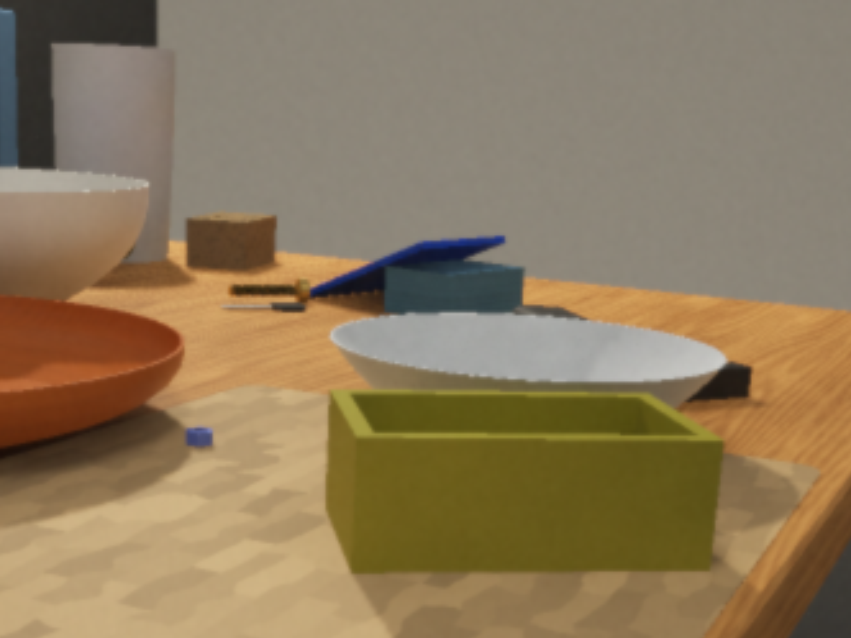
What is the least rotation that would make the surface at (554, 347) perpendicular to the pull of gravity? 47°.
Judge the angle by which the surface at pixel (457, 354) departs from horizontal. 45°.
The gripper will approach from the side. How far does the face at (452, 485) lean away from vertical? 0°.
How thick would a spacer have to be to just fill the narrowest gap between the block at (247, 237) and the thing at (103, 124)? 2.7 cm.
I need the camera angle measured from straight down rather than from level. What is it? 81°.
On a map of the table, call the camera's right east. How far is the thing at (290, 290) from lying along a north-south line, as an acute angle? 69°.
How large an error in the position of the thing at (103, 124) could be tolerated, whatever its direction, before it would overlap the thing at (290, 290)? 20.3 cm.
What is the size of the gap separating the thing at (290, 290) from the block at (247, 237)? 15.2 cm.
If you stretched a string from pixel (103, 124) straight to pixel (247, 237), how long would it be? 13.2 cm.
